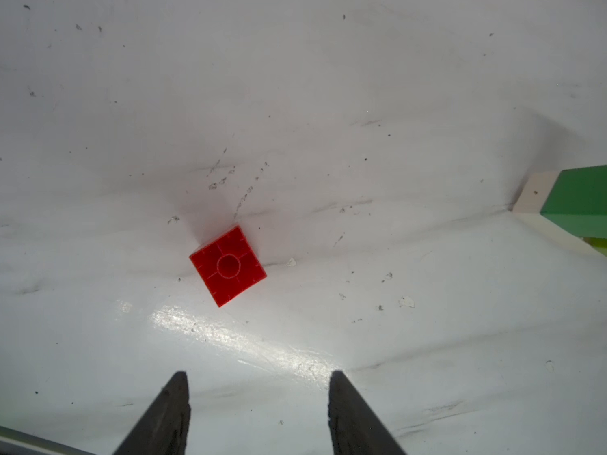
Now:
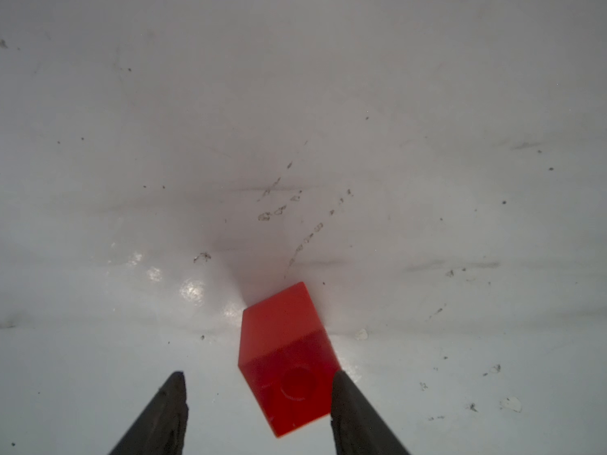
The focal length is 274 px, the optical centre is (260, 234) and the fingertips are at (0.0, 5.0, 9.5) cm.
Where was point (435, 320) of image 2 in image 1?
[340, 244]
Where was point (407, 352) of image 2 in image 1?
[325, 272]
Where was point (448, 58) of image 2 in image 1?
[310, 74]
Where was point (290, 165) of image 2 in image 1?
[225, 150]
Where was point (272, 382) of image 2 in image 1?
[214, 272]
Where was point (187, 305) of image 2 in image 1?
[166, 256]
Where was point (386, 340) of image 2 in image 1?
[309, 264]
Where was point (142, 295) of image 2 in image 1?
[132, 253]
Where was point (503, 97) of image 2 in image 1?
[348, 94]
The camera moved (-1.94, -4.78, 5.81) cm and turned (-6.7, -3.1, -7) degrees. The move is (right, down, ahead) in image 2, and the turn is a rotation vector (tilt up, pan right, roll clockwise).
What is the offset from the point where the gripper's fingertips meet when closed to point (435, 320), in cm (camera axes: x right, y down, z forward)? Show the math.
Match in image 1: (340, 244)
Lens distortion: small
Corrected for the turn = (340, 244) rotated by (6.7, 3.1, 7) degrees = (356, 223)
Disparity in y = 223 - 320 = -97 px
Pixels from centre = 223 - 234 = -11 px
Depth = (focal length * move down - pixels from centre * move ahead) / disparity = (274 * (-4.78) - (-11) * 5.81) / (-97) = (-1309.72 - (-63.91)) / (-97) = -1245.81 / (-97) = 12.8 cm
Right of the camera ≈ 8.2 cm
Down from the camera ≈ 3.8 cm
Offset = (right, down, depth) - fingertips = (8.2, 3.8, 12.8) - (0.0, 5.0, 9.5) = (8.2, -1.2, 3.3) cm
Between the fingers? no
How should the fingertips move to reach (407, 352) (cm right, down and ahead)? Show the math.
Match in image 1: (325, 272)
Lens distortion: small
Corrected for the turn = (325, 272) rotated by (6.7, 3.1, 7) degrees = (337, 249)
Disparity in y = 249 - 352 = -103 px
Pixels from centre = 249 - 234 = 15 px
Depth = (focal length * move down - pixels from centre * move ahead) / disparity = (274 * (-4.78) - 15 * 5.81) / (-103) = (-1309.72 - 87.15) / (-103) = -1396.87 / (-103) = 13.6 cm
Right of the camera ≈ 7.3 cm
Down from the camera ≈ 5.5 cm
Offset = (right, down, depth) - fingertips = (7.3, 5.5, 13.6) - (0.0, 5.0, 9.5) = (7.3, 0.5, 4.1) cm
Between the fingers? no
